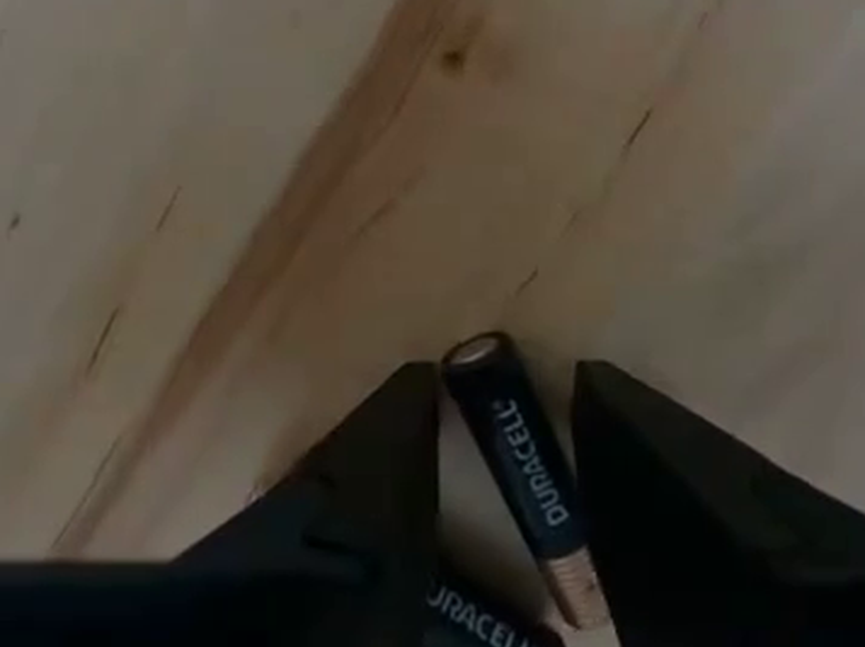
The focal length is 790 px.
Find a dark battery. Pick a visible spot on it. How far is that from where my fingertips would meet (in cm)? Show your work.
Where the fingertips would meet: pixel (499, 396), depth ~ 11.0 cm
Dark battery: pixel (522, 483), depth ~ 9.8 cm
Forward = object depth - fingertip depth = 9.8 - 11.0 = -1.2 cm
Right of the fingertips ~ 0.2 cm
Down from the fingertips ~ 0.9 cm
Distance = sqrt(forward**2 + right**2 + down**2) = sqrt((-1.2)**2 + 0.2**2 + 0.9**2) = 1.5 cm
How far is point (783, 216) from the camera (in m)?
0.097
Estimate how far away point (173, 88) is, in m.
0.093
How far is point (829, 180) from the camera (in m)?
0.095
